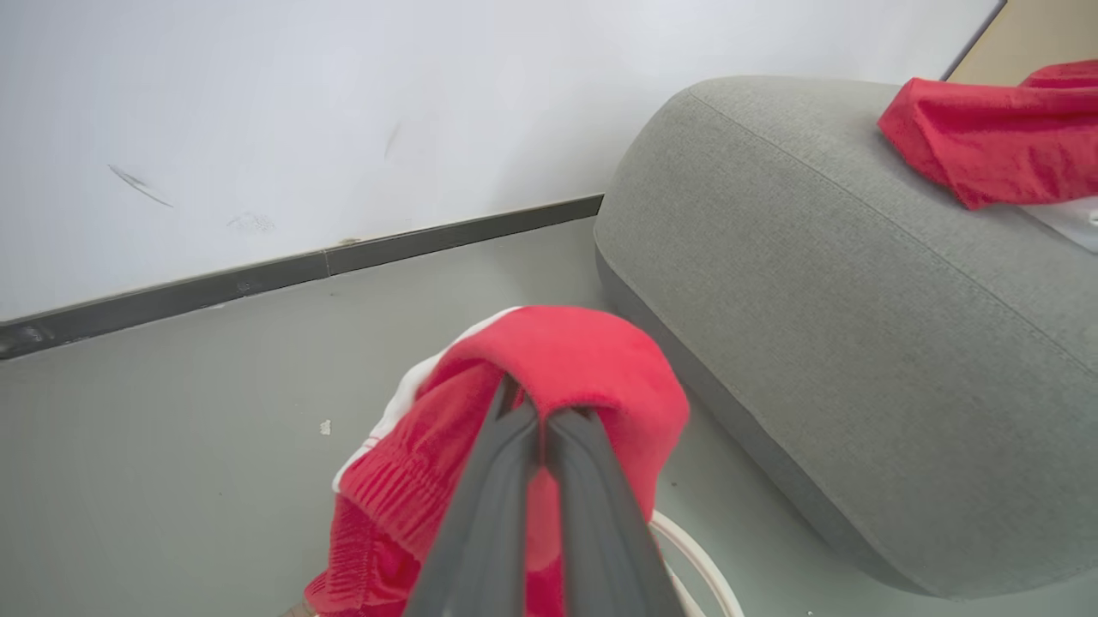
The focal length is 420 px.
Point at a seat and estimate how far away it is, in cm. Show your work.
Position in the image: (815, 282)
Endpoints: (765, 473), (986, 209)
Apparent size = sqrt((986 - 765)^2 + (473 - 209)^2) = 344 px
True size ≈ 30.6 cm
Depth = focal length * true size / apparent size = 420 * 30.6 / 344 = 37.4 cm
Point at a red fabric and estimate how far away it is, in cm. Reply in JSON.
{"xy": [549, 368], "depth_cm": 8.4}
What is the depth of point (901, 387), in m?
0.304
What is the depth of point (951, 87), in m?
0.323
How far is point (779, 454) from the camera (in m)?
0.410
